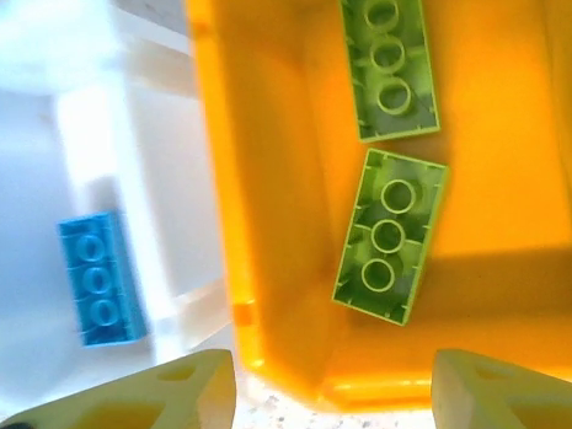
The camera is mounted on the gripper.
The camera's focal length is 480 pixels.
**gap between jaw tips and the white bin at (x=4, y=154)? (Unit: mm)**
Around 209 mm, I'd say.

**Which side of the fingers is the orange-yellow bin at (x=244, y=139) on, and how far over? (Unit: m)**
It comes to 0.027 m left.

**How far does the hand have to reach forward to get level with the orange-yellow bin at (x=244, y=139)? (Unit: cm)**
7.4 cm along the approach axis.

